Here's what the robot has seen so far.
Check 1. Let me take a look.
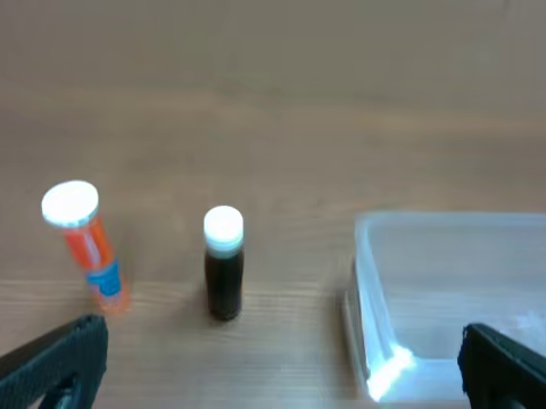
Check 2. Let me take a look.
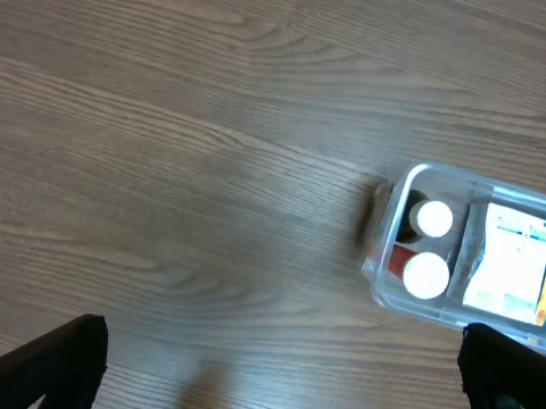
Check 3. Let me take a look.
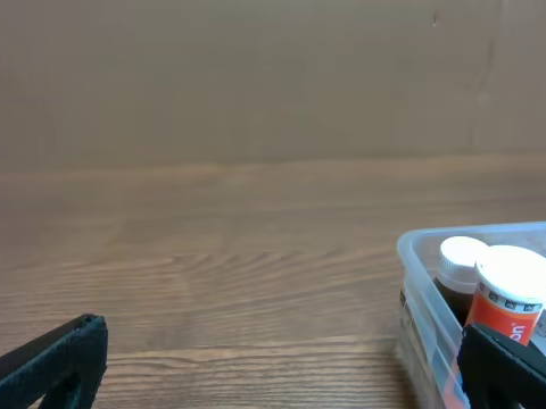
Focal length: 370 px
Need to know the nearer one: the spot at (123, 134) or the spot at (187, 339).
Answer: the spot at (187, 339)
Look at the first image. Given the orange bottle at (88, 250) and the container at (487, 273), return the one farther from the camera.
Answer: the container
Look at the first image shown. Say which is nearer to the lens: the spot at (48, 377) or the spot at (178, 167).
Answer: the spot at (48, 377)
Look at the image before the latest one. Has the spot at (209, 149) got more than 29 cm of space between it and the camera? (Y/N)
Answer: Y
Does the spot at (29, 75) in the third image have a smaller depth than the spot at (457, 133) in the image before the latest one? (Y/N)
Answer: N
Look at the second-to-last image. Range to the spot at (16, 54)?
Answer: 39.4 cm
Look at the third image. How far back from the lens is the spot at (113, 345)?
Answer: 30.0 cm
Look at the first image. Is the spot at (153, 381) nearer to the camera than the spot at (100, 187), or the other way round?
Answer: the spot at (153, 381)
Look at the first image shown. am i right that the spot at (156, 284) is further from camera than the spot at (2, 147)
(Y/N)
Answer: N
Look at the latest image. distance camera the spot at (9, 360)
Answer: 6.9 cm
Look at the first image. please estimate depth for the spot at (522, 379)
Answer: 7.0 cm
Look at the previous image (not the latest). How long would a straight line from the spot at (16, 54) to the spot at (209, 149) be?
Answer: 22.5 cm
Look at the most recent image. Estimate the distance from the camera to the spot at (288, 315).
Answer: 32.4 cm
